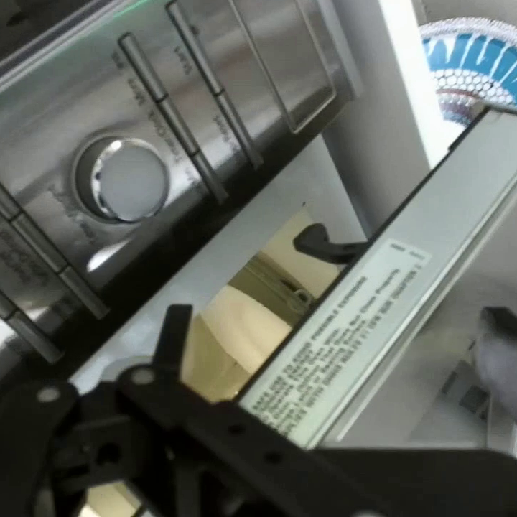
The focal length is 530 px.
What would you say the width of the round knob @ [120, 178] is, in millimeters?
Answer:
Approx. 30 mm.
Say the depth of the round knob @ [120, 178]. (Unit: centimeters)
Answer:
Approx. 16.5 cm.
